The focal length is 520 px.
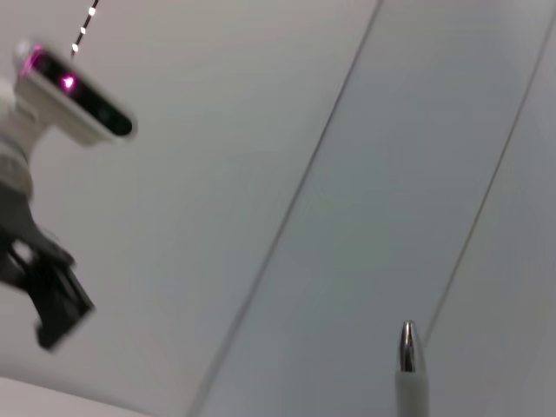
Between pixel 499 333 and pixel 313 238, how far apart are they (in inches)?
14.27

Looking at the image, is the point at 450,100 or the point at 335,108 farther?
the point at 335,108

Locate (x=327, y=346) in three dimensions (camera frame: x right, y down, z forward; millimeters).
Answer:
(55, 175, 674)

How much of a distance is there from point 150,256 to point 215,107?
0.26 meters

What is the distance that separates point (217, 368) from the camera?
2.871ft

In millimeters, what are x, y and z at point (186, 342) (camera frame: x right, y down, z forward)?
(-160, 218, 867)

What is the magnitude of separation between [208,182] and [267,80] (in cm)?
19.2

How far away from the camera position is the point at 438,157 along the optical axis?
0.65 m

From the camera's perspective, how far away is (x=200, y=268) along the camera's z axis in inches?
33.74

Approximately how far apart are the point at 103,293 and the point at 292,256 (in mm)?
293

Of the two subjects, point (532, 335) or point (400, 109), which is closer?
point (532, 335)

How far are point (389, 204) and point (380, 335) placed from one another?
0.582 ft

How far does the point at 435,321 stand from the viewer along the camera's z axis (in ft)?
1.81

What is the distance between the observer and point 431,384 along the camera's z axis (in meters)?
0.52

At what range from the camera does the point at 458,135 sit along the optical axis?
64.1cm

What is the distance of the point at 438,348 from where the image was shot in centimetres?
53.4

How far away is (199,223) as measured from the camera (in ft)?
2.77

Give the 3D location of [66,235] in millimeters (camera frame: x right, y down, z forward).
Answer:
(-316, 38, 771)

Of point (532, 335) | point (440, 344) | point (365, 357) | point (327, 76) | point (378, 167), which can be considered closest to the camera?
point (532, 335)

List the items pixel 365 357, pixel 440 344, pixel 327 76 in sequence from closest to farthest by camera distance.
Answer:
pixel 440 344 → pixel 365 357 → pixel 327 76

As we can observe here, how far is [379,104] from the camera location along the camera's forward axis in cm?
81.1

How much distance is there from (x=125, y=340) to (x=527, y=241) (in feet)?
1.98

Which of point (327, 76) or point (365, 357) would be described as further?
point (327, 76)
